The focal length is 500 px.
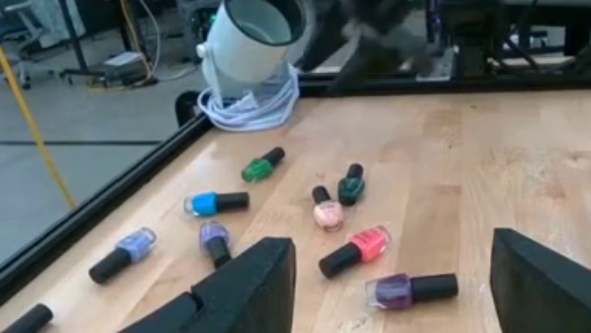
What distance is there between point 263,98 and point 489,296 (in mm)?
461

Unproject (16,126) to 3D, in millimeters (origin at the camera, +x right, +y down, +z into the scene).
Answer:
(-1926, -281, 3654)

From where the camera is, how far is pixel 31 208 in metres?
2.41

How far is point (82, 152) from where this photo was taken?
294.0 cm

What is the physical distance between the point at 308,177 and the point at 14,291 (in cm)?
28.5

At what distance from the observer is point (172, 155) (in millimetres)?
656

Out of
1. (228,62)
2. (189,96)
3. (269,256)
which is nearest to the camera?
(269,256)

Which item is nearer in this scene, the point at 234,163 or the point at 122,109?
the point at 234,163

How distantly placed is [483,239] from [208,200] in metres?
0.26

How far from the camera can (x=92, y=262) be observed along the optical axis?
1.521 feet

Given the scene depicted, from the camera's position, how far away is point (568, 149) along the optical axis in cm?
51.2

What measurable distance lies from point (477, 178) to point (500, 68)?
29.9 centimetres

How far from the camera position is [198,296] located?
75 mm

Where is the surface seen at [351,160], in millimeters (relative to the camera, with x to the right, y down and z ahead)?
(65, -7, 571)

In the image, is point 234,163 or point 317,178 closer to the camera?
point 317,178

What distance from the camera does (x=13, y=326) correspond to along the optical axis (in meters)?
0.37

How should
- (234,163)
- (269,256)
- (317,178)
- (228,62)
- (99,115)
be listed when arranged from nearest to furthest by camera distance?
(269,256) < (317,178) < (234,163) < (228,62) < (99,115)

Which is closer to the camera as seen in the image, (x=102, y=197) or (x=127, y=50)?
(x=102, y=197)

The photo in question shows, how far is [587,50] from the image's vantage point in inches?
25.78

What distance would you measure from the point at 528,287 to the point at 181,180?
53.7cm

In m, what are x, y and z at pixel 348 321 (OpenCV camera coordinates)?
(0.037, 0.105, 0.341)

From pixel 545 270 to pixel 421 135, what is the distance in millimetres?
541

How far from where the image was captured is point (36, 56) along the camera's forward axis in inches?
185.68
